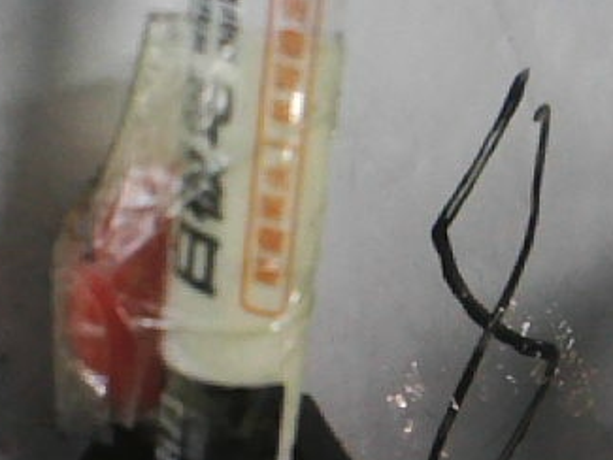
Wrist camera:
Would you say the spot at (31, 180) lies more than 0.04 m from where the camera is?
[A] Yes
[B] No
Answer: A
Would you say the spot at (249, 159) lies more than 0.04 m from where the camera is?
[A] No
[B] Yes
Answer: B
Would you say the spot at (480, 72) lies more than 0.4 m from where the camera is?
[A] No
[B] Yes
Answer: A
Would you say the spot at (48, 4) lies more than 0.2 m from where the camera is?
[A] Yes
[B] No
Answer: B
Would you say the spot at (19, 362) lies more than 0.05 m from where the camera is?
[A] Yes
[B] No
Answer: A
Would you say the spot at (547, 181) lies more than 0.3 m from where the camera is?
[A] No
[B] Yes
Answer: A
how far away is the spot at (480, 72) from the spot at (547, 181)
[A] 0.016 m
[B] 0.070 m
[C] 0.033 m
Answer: C
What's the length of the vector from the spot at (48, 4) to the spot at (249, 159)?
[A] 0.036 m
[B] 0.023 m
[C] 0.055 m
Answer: A
